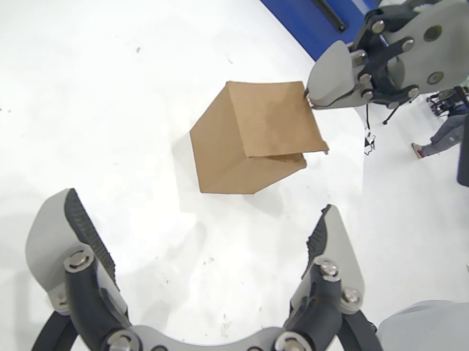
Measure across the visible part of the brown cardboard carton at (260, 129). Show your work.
Real size ≈ 12.6 cm
Edge pixels: (194, 156), (311, 109)
Size in the image = √((311 - 194)² + (156 - 109)²) = 126 px
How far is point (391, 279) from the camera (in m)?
1.813
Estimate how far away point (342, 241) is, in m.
0.093
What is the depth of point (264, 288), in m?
0.252
